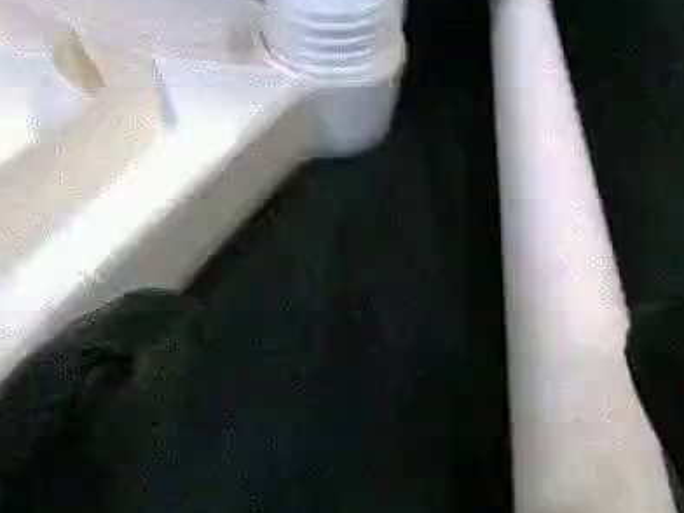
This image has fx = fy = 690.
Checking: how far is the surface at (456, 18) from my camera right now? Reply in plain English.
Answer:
381 mm from the camera.
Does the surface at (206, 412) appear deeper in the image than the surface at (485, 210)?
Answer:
no
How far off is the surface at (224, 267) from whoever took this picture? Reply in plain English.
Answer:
It's roughly 258 mm from the lens.
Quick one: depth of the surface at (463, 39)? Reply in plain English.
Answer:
The depth is 368 mm.
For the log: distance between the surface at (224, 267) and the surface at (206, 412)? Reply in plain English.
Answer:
About 59 mm.
